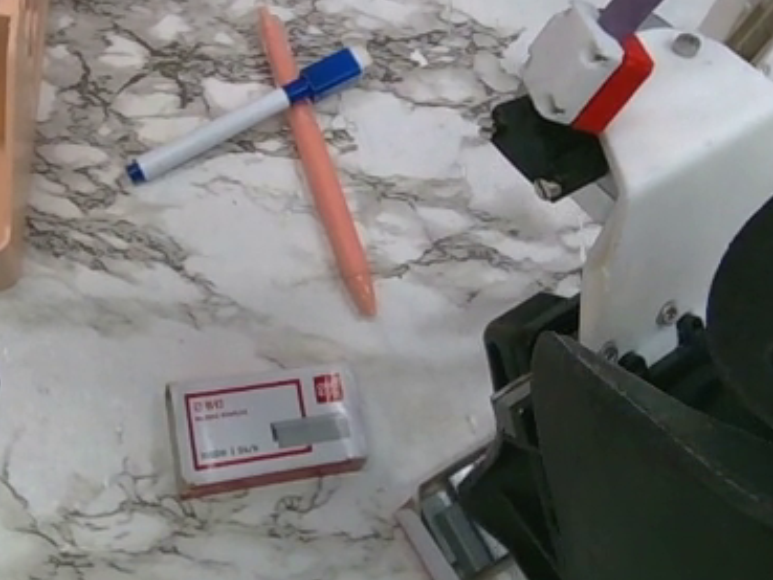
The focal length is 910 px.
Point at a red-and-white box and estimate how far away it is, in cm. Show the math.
Pixel: (267, 428)
Edge pixels: (175, 441), (359, 415)
Apparent size = √((359 - 175)² + (441 - 415)²) = 186 px
Physical size ≈ 6.7 cm
Distance = focal length · physical size / apparent size = 910 · 6.7 / 186 = 32.8 cm
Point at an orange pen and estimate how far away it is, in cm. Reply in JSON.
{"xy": [304, 126], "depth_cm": 37.6}
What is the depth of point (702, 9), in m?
0.46
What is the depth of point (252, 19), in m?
0.40
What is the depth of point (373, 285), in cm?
36.9
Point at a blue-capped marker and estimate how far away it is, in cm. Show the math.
Pixel: (336, 72)
Edge pixels: (127, 175), (365, 56)
Apparent size = √((365 - 127)² + (175 - 56)²) = 266 px
Physical size ≈ 10.9 cm
Distance = focal length · physical size / apparent size = 910 · 10.9 / 266 = 37.3 cm
